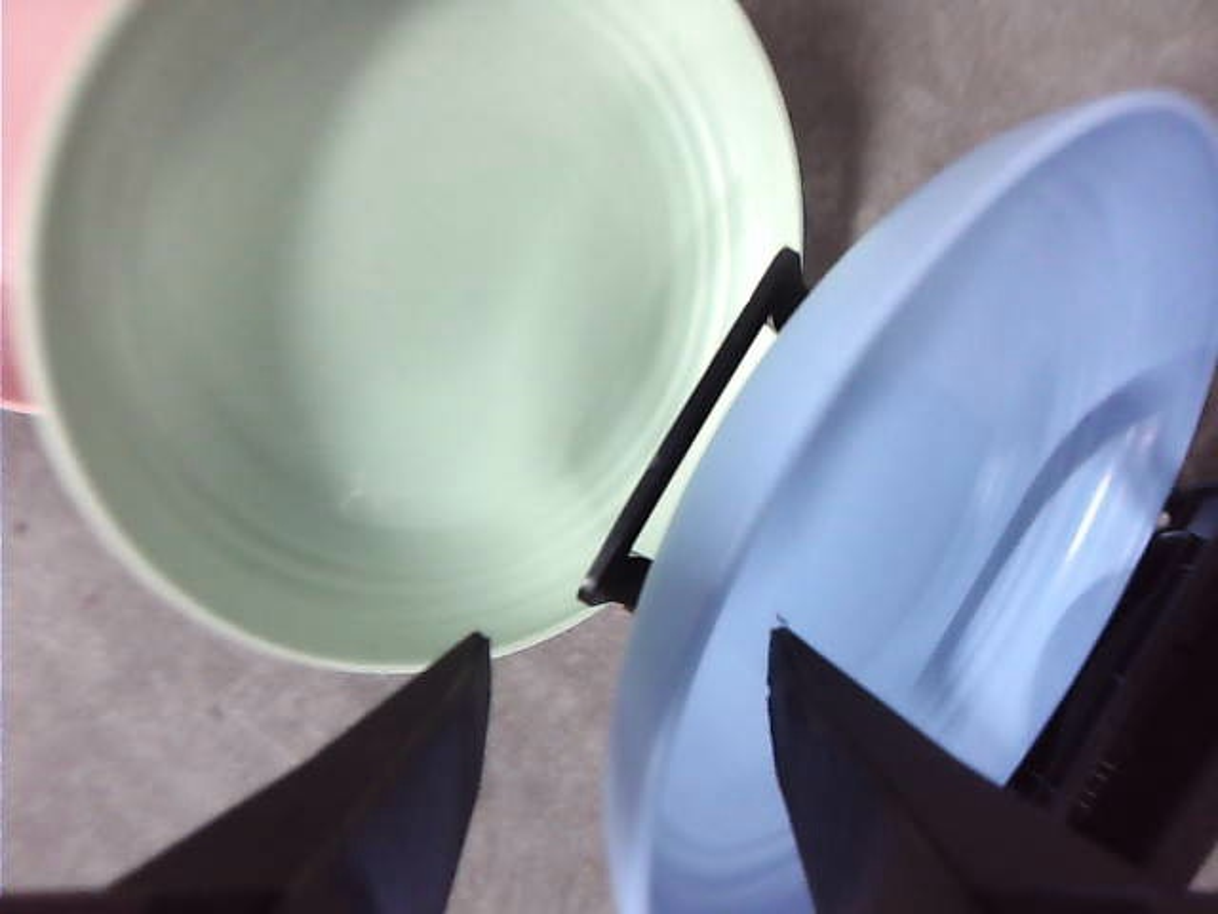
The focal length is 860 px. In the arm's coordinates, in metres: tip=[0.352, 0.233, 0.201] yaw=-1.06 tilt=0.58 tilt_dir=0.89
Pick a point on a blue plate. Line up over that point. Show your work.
Blue plate: at (933, 484)
Where the gripper would land: (631, 660)
Offset right in the picture ≈ 0.053 m
Offset up in the picture ≈ 0.037 m
Picture right, in the arm's axes = (cos(yaw), sin(yaw)) = (cos(-1.06), sin(-1.06)) = (0.489, -0.872)
Picture up, in the arm's axes = (-sin(yaw), cos(yaw)) = (0.872, 0.489)
Move = offset right × picture right + offset up × picture up = 0.053 × (0.489, -0.872) + 0.037 × (0.872, 0.489) = (0.058, -0.028) m
Target = tip + move = (0.352, 0.233) + (0.058, -0.028) = (0.410, 0.205) m
Distance to move = √(0.058² + (-0.028)²) = 0.064 m
Lined up to begin with (within 0.02 m)? 0.064 ≥ 0.02, so no
